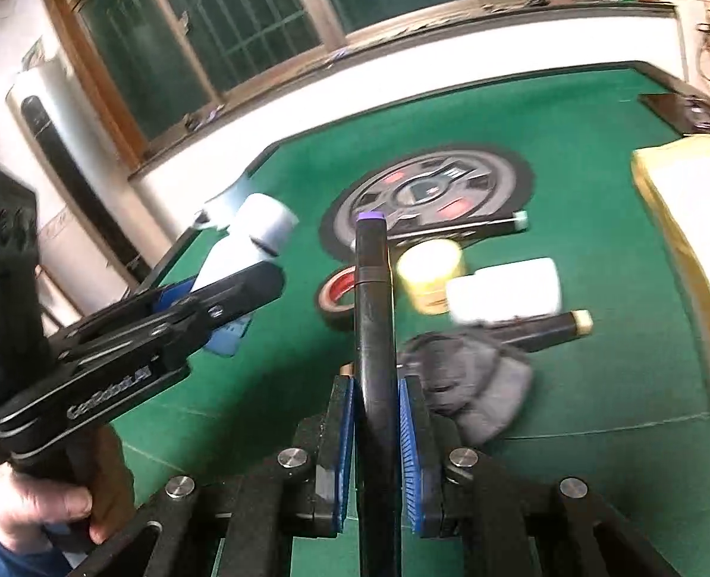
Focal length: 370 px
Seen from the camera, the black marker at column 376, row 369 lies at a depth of 123mm.
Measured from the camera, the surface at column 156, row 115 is 1600mm away.
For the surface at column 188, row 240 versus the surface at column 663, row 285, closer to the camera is the surface at column 663, row 285.
